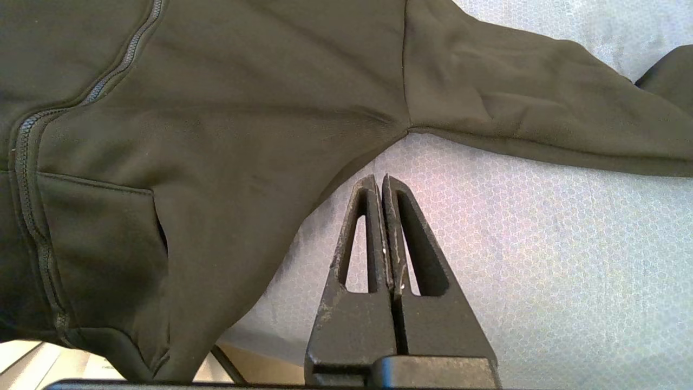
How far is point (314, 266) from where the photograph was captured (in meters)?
0.313

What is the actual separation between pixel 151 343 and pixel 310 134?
218 mm

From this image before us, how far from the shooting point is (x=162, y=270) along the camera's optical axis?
0.284m

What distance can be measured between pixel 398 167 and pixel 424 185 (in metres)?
0.030

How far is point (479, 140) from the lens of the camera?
330mm

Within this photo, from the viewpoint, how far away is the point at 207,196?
0.958 feet

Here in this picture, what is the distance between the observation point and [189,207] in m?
0.286

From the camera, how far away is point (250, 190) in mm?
300

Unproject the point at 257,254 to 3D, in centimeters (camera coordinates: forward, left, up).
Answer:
(28.7, 7.6, -4.8)

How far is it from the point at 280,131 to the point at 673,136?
0.370 metres

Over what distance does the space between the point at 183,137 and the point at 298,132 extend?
9.8 cm

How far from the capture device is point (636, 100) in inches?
13.14

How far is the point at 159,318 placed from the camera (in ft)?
0.921

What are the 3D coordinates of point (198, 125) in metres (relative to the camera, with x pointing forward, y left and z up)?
(0.308, 0.134, 0.063)

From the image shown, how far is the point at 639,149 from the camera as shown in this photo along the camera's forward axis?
12.86 inches

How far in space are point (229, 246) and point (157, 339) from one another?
0.093m

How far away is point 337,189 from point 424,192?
8.1 cm

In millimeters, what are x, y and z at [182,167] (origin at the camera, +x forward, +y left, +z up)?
(293, 141, 25)
